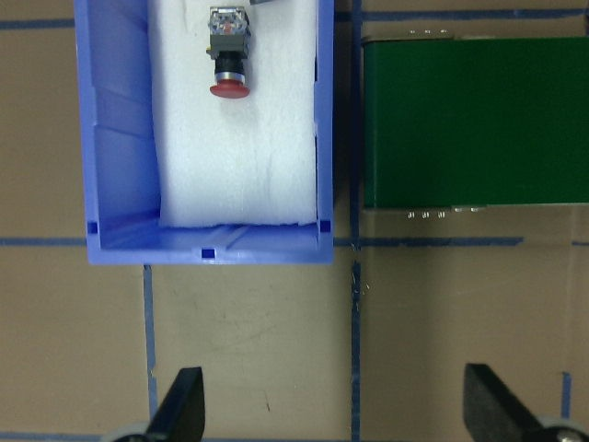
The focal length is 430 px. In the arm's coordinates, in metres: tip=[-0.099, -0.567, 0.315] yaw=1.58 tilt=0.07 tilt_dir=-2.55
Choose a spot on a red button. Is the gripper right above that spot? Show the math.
Red button: at (227, 87)
Where the gripper would land: (321, 256)
Offset right in the picture ≈ -0.085 m
Offset up in the picture ≈ 0.174 m
Picture right, in the arm's axes = (cos(yaw), sin(yaw)) = (cos(1.58), sin(1.58)) = (-0.009, 1.000)
Picture up, in the arm's axes = (-sin(yaw), cos(yaw)) = (-1.000, -0.009)
Move = offset right × picture right + offset up × picture up = -0.085 × (-0.009, 1.000) + 0.174 × (-1.000, -0.009) = (-0.173, -0.087) m
Target = tip + move = (-0.099, -0.567) + (-0.173, -0.087) = (-0.272, -0.654) m
Distance to move = √((-0.173)² + (-0.087)²) = 0.194 m
Lined up (within 0.02 m)? 0.194 ≥ 0.02, so no
